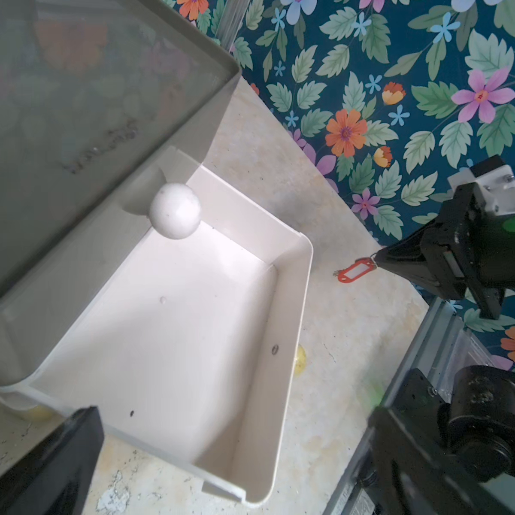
Q1. Compared to 5 cm, is the white knob at (175, 208) wider? Yes or no?
A1. no

